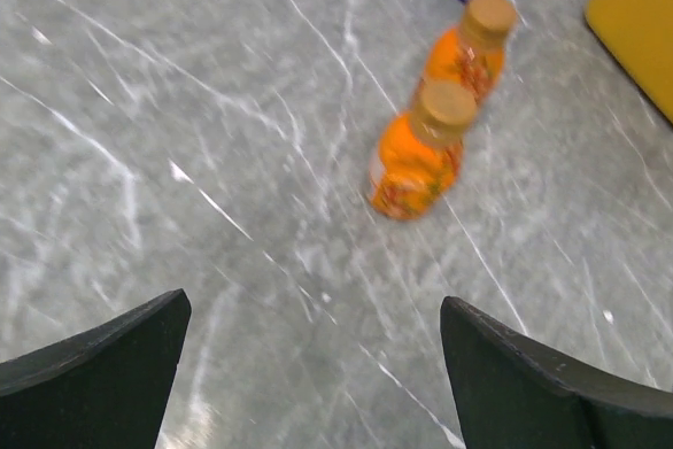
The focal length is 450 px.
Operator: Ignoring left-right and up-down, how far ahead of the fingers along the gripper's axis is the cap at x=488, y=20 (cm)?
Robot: ~26.5 centimetres
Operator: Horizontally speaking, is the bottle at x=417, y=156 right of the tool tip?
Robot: yes
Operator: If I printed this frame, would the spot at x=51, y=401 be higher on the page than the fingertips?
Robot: no
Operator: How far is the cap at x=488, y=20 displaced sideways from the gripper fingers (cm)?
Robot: right by 12.0 centimetres
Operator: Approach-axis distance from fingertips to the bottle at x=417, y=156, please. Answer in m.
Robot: ~0.174 metres
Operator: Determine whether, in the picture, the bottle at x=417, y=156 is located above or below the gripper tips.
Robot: above
